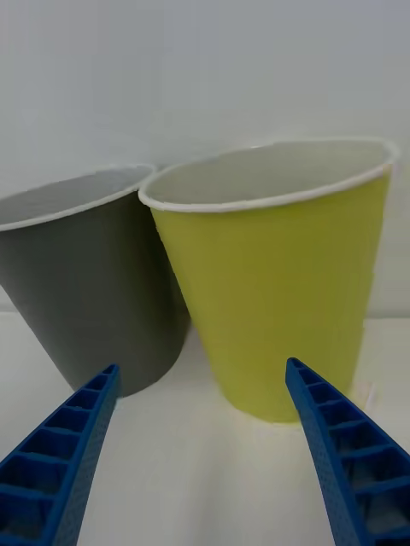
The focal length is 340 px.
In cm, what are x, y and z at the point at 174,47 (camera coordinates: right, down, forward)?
(-2.8, -24.2, 35.1)

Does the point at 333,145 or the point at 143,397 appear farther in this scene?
the point at 143,397

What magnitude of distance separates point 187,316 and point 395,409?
291 millimetres

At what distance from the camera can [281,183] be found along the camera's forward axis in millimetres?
372

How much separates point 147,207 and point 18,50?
0.279m

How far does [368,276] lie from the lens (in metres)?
0.268

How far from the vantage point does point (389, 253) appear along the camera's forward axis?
1.250 feet

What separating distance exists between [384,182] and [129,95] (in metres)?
0.307

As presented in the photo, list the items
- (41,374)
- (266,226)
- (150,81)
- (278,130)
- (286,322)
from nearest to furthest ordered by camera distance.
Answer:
(266,226) < (286,322) < (278,130) < (150,81) < (41,374)

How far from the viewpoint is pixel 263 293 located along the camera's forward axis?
24.0cm

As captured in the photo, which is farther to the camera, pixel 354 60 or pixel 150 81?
pixel 150 81

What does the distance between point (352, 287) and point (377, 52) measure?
0.702 ft

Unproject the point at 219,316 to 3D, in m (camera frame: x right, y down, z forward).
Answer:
(0.014, 0.033, 0.272)

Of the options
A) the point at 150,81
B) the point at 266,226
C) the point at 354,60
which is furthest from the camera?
the point at 150,81

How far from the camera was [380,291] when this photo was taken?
0.412m

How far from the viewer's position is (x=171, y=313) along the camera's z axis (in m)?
0.414

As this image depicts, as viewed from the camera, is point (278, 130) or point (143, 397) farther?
point (143, 397)

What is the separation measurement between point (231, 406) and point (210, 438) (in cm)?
4.2

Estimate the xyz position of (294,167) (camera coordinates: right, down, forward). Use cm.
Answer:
(9.8, -11.5, 35.5)

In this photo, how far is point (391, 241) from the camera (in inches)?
14.66

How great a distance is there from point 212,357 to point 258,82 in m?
0.278

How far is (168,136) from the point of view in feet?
1.305

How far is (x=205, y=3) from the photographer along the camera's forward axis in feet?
1.052
